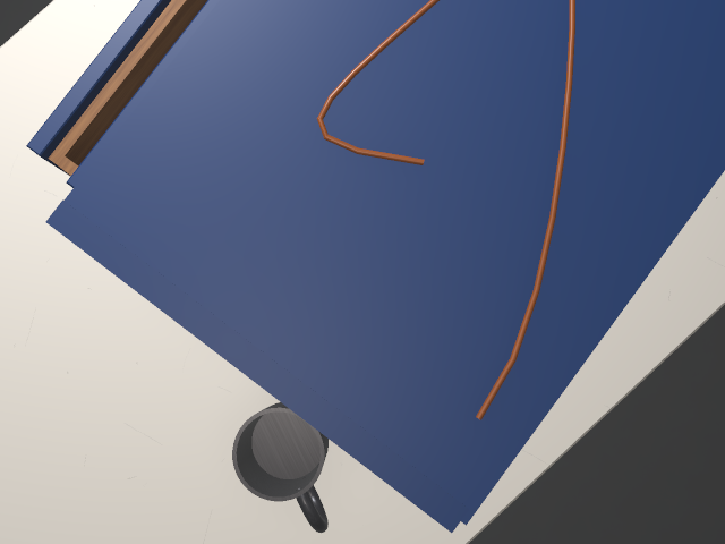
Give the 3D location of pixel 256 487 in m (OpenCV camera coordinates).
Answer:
(-0.078, 0.158, 0.669)

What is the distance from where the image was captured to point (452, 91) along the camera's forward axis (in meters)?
0.492

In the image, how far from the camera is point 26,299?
2.532 ft

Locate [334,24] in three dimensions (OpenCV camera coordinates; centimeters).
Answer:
(-1.5, -13.4, 49.5)

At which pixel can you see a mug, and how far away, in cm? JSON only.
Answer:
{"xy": [282, 460], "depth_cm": 75.7}

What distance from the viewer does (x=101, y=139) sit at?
1.660ft

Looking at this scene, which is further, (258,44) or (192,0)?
(192,0)

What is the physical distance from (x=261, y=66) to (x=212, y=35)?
0.032 meters

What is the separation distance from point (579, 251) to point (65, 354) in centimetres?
46.9

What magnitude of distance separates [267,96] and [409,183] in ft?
0.293

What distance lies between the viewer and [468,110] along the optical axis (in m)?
0.491

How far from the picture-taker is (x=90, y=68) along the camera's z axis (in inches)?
23.80

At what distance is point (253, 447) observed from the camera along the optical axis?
75.7 cm

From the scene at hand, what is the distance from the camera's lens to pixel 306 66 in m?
0.493

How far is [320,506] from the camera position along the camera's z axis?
0.724 meters

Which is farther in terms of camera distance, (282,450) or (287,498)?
(282,450)

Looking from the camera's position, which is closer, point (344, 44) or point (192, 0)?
point (344, 44)

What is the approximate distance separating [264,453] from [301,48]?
15.01 inches
